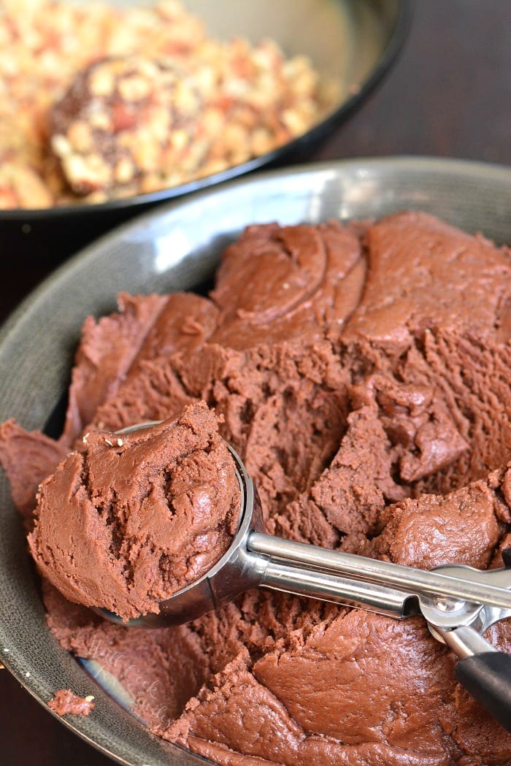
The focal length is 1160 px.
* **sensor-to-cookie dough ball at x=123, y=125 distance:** 31 cm.
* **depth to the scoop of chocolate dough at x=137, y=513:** 21 cm.
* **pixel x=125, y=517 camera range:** 21 cm.
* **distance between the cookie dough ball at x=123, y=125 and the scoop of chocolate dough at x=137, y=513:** 14 cm.
